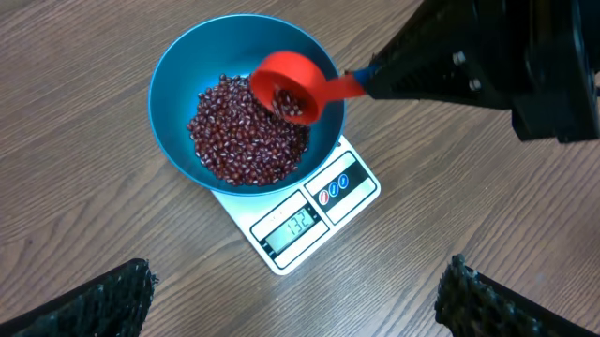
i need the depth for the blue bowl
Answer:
30 cm or so.
